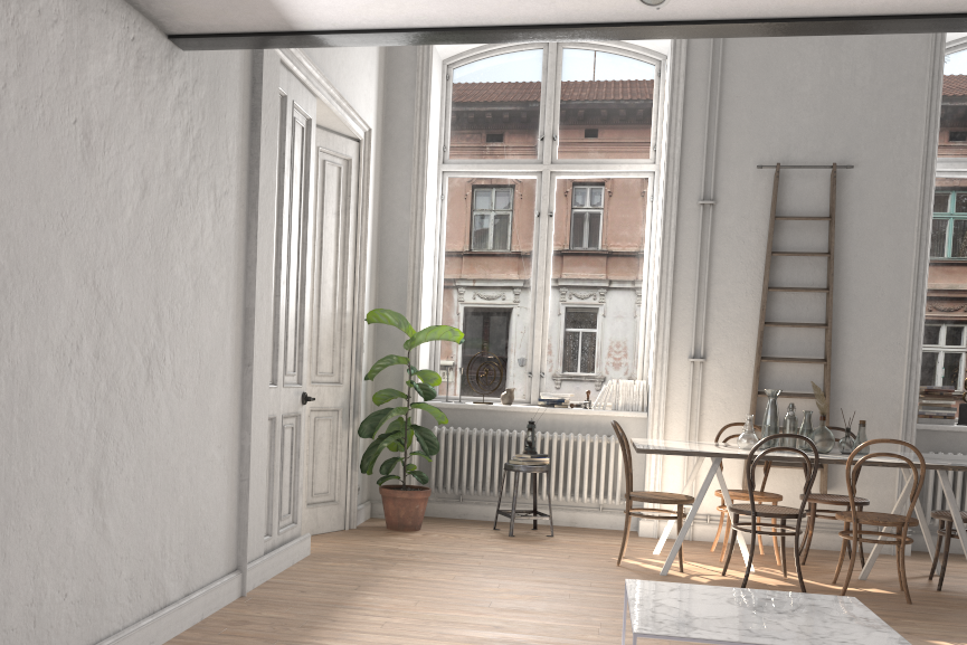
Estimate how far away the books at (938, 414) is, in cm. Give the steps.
Opposite edges: (918, 414), (955, 414)
Real span ~ 27.6 cm
Span in the image = 955 - 918 = 37 px
Focal length ~ 990 px
Depth = focal length * real span / span in the image = 990 * 27.6 / 37 = 738.5 cm
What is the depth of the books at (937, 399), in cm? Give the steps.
Opposite edges: (919, 400), (956, 400)
Real span ~ 27.6 cm
Span in the image = 956 - 919 = 37 px
Depth = focal length * real span / span in the image = 990 * 27.6 / 37 = 738.5 cm
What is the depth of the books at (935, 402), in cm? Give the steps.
Opposite edges: (919, 403), (955, 403)
Real span ~ 27.3 cm
Span in the image = 955 - 919 = 36 px
Depth = focal length * real span / span in the image = 990 * 27.3 / 36 = 750.8 cm
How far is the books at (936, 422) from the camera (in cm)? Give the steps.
Opposite edges: (917, 421), (956, 423)
Real span ~ 29.7 cm
Span in the image = sqrt((956 - 917)**2 + (423 - 421)**2) = 39 px
Depth = focal length * real span / span in the image = 990 * 29.7 / 39 = 753.9 cm
